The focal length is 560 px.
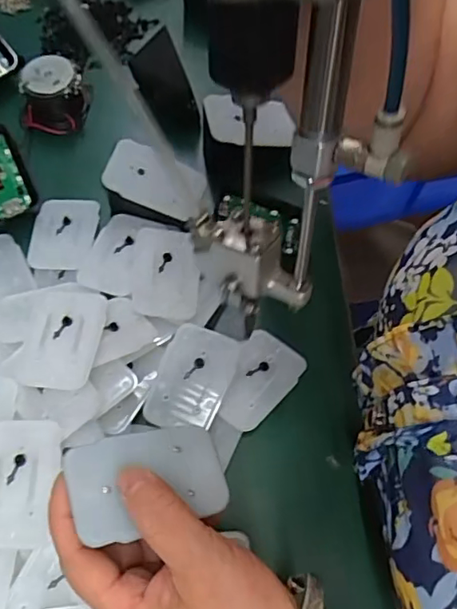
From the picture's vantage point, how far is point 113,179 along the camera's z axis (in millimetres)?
396

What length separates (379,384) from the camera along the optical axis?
28.8 cm

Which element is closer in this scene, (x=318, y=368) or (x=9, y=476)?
(x=9, y=476)

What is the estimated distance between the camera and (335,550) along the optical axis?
0.36 metres

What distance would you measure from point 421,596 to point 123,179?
0.31m

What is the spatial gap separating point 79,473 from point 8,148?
285 millimetres

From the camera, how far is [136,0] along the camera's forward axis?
0.55 meters

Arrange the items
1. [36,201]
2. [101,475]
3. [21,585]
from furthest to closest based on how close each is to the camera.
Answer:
[36,201]
[21,585]
[101,475]

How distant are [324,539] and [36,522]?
188 millimetres

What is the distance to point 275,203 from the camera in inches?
16.26

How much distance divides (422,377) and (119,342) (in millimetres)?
180

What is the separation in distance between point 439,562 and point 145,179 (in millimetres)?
302

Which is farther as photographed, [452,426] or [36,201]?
[36,201]

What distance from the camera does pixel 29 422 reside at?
31.2cm

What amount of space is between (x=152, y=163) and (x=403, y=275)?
19.7 cm

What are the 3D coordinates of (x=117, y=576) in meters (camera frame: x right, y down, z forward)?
(-0.047, 0.114, 0.220)

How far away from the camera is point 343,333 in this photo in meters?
0.37

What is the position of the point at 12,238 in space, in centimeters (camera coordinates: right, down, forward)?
(-16.2, -4.8, 41.3)

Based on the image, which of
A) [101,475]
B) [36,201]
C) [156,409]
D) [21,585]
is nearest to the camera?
[101,475]

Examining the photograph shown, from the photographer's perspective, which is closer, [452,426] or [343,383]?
[452,426]

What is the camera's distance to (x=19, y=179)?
41.8 cm

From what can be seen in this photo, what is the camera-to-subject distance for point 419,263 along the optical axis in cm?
29.5

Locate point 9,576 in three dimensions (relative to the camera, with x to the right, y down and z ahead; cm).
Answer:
(-11.9, 14.8, 28.2)
